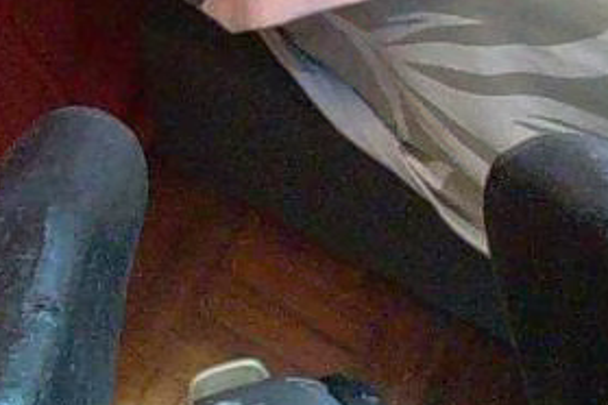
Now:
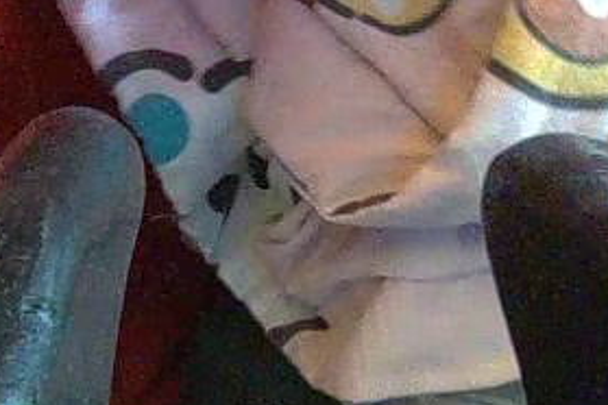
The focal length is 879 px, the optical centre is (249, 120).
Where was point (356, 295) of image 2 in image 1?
out of view
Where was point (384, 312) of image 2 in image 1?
out of view
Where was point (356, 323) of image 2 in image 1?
out of view
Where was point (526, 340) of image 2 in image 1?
on the gripper
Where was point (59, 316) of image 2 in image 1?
on the gripper
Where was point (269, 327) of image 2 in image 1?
out of view
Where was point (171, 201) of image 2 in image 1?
out of view
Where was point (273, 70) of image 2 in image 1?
out of view
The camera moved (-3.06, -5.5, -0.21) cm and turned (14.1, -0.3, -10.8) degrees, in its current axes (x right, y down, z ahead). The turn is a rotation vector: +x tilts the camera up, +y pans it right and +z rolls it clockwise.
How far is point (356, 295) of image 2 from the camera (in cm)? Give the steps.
Match in image 1: out of view, so can't triangulate
Depth by eye ≈ 31.8 cm
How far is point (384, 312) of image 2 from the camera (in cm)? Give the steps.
Match in image 1: out of view, so can't triangulate
Depth by eye ≈ 30.6 cm
